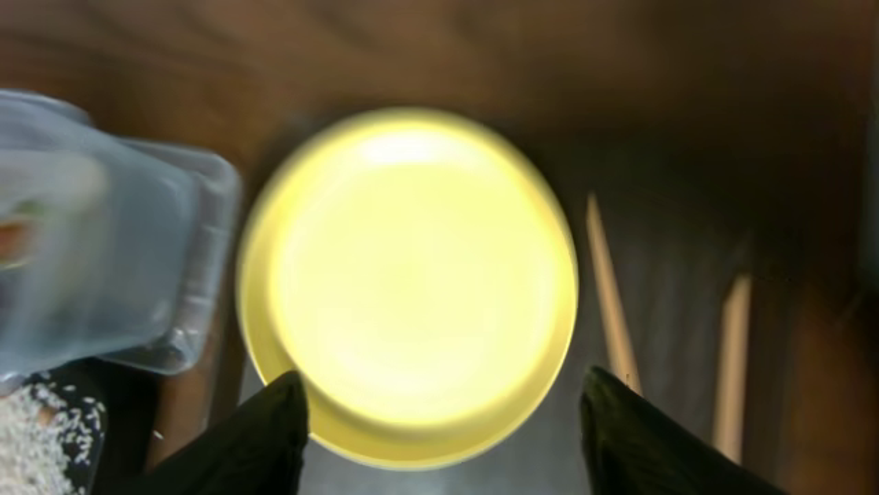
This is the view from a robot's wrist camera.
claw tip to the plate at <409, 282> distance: 0.16 meters.
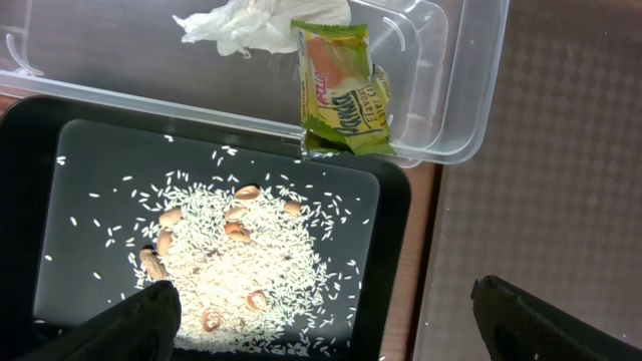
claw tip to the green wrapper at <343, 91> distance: 0.12 meters.
